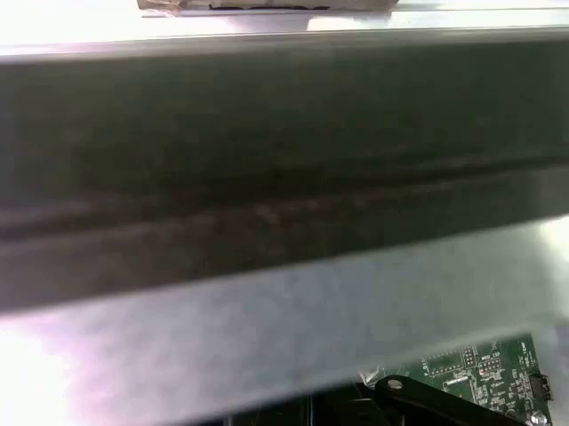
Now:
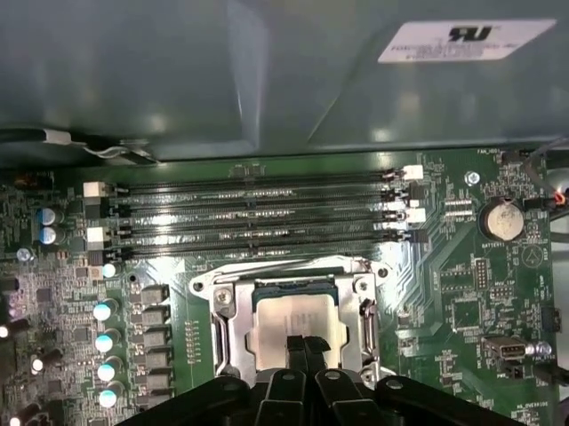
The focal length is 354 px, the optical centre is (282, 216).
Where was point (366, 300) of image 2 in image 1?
hidden
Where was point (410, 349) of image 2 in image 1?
out of view
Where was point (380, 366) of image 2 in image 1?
out of view
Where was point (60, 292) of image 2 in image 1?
out of view
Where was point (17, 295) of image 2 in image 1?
out of view
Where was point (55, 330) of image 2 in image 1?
out of view
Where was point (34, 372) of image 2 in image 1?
out of view
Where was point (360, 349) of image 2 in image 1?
out of view
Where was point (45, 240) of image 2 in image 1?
out of view
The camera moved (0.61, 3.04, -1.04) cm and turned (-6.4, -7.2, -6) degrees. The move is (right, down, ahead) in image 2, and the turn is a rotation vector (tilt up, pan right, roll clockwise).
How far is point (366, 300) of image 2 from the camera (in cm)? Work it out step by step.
Same point in image 1: hidden, so can't triangulate
Estimated depth ≈ 17.7 cm
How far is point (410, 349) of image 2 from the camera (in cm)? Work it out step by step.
Same point in image 1: out of view, so can't triangulate
Estimated depth ≈ 18.4 cm
